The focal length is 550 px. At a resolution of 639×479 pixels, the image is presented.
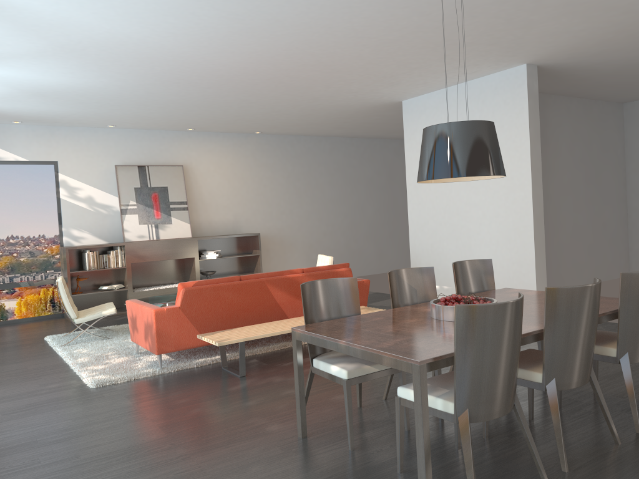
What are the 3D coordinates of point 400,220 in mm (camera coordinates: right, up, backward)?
(1940, 341, -13285)

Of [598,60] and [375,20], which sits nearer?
[375,20]

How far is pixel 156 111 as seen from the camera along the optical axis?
838 cm

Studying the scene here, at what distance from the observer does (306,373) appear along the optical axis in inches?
197

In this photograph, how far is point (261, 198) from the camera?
11.2m

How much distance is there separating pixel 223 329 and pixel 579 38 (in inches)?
190

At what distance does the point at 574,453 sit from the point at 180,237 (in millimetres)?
7918

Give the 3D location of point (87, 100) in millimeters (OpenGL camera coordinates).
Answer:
(-3109, 1801, -7401)

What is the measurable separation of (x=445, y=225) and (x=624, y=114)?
4.65 meters

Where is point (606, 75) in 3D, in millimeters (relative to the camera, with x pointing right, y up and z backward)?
(4012, 2220, -7726)

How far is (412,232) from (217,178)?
13.5 ft

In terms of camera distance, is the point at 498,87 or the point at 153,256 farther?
the point at 153,256

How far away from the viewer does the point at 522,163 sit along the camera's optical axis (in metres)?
6.95

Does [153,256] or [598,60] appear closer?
[598,60]

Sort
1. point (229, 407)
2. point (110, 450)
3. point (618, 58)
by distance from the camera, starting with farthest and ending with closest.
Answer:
point (618, 58) → point (229, 407) → point (110, 450)

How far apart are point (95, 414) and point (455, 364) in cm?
296

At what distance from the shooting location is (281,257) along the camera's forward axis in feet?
37.6

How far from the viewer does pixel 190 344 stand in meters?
5.43

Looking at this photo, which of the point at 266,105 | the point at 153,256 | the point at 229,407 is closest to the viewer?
the point at 229,407

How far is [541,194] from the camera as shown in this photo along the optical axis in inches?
274

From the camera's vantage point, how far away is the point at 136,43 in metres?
5.23

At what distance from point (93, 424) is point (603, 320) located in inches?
141

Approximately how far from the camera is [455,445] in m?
3.26
